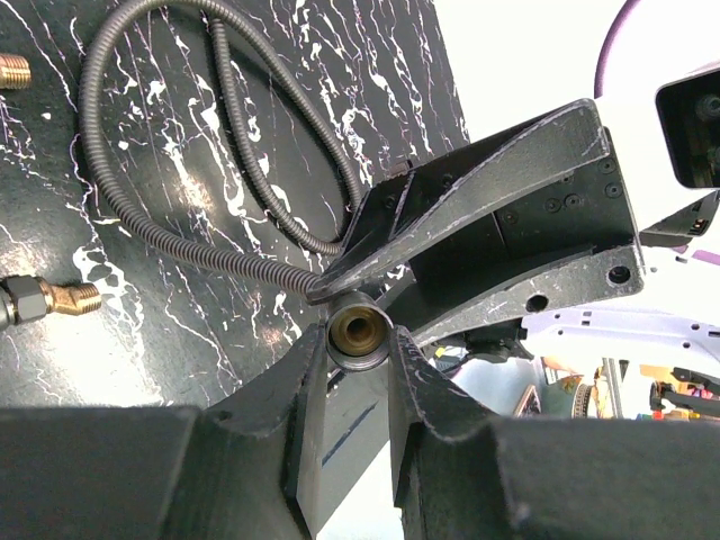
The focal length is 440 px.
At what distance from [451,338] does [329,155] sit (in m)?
0.271

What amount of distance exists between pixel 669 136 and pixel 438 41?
1.806 ft

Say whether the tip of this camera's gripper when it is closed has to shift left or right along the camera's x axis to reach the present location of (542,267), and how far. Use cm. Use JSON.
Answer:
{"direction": "right", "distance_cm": 7.4}

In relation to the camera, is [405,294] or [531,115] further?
[531,115]

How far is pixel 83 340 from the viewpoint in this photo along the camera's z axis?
30.9 cm

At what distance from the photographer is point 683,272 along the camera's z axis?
30.3 centimetres

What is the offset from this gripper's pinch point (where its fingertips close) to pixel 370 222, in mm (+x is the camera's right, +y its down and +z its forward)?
(6, -43, 48)

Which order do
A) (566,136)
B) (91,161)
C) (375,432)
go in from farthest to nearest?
(375,432)
(91,161)
(566,136)

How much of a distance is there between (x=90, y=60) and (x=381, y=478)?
51.6cm

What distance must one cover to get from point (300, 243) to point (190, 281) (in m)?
0.122

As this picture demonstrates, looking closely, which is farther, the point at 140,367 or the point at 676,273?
the point at 140,367

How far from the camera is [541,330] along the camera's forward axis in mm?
472

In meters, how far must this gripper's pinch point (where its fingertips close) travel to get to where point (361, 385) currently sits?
0.384

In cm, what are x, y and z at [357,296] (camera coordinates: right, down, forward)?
(-0.2, 0.8, 15.0)

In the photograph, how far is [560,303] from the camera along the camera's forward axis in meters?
0.177

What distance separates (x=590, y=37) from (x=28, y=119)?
65.3cm

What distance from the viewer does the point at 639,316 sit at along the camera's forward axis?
0.423m

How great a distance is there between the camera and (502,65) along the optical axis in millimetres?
675

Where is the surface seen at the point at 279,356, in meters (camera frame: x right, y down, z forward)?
(-0.081, 0.081, 0.434)

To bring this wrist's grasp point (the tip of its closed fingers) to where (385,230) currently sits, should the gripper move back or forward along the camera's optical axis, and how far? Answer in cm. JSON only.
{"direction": "forward", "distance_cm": 3.8}

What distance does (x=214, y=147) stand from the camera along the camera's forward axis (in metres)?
0.381

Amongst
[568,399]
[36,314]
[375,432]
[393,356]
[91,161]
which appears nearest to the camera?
[393,356]

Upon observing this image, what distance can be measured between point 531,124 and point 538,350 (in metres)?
0.372

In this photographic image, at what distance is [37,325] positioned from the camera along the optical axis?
28.8 centimetres

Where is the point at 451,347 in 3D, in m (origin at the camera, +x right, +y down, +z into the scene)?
(0.126, 0.102, 0.614)

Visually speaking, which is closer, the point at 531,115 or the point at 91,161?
the point at 91,161

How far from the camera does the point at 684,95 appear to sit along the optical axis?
15.8 cm
